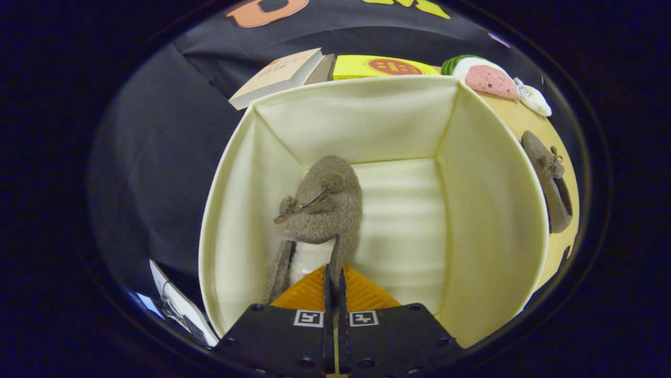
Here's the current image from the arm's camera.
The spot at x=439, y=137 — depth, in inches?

6.2

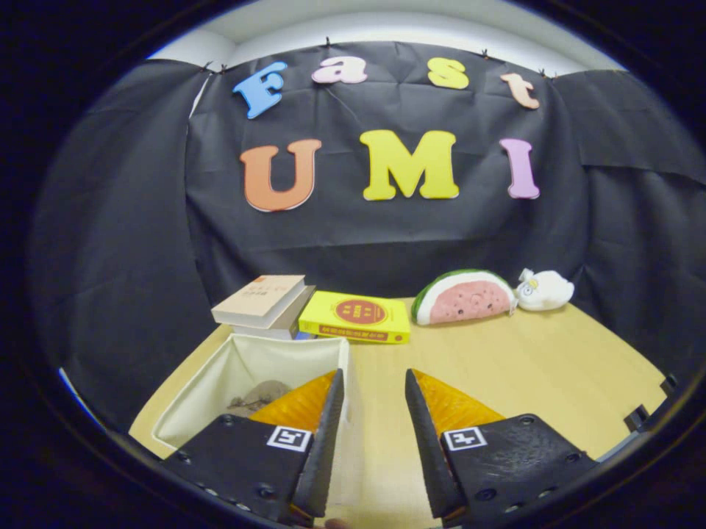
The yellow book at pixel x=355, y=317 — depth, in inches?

21.7

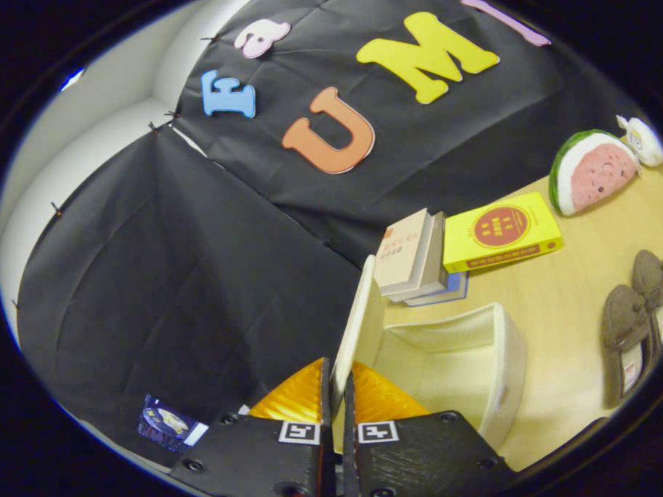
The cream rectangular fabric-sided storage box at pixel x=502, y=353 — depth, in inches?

6.6

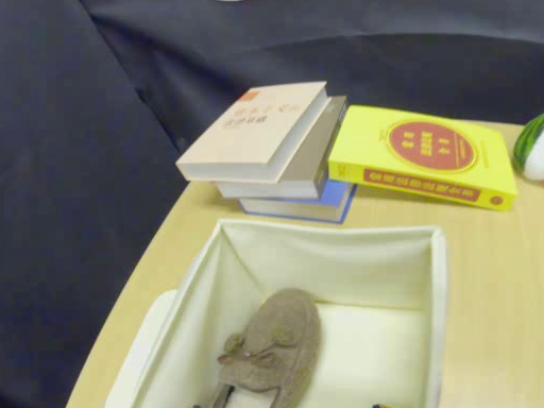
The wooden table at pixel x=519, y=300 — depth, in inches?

11.7

